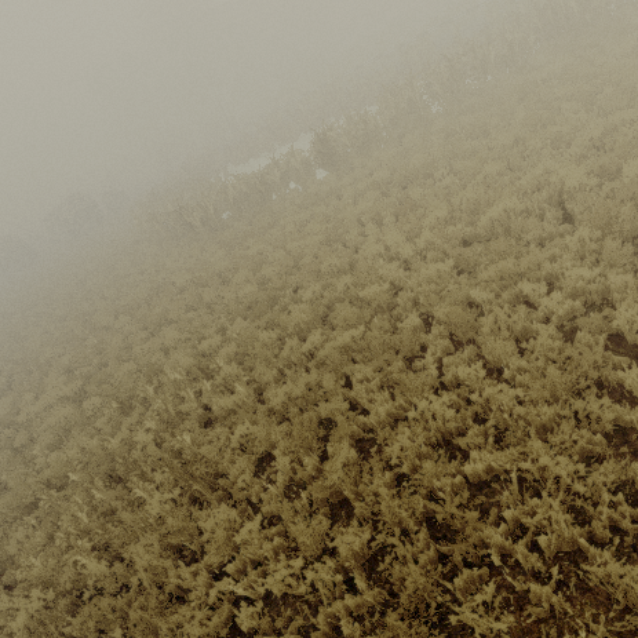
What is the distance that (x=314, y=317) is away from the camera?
9.66 m

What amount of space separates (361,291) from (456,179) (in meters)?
4.86

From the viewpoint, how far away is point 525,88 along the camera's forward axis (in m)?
14.6

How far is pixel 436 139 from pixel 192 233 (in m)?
11.8

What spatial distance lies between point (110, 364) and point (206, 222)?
31.0 feet

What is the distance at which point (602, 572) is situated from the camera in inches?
152

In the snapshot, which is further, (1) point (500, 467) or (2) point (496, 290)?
(2) point (496, 290)

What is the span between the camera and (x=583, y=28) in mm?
17513

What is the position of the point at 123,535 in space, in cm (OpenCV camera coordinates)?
(-314, 349, 696)

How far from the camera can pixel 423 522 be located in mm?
4874

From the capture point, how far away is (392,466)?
6.08 metres

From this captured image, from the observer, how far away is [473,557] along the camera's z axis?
448cm

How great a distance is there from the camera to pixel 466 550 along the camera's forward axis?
14.5 feet

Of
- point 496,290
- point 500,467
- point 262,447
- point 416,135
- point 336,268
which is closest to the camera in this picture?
point 500,467

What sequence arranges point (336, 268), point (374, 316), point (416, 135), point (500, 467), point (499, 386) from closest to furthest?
point (500, 467) → point (499, 386) → point (374, 316) → point (336, 268) → point (416, 135)

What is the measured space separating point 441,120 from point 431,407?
1371cm

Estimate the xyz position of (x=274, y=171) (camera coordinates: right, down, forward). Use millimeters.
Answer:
(-2043, -6775, 20742)

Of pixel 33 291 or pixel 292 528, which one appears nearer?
pixel 292 528

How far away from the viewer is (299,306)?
10.3 m

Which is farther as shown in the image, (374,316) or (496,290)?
(374,316)

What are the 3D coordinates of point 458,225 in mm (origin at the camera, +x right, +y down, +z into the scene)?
(3061, -2041, 9780)

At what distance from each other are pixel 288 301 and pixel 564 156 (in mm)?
7333

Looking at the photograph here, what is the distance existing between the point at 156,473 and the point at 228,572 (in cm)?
254
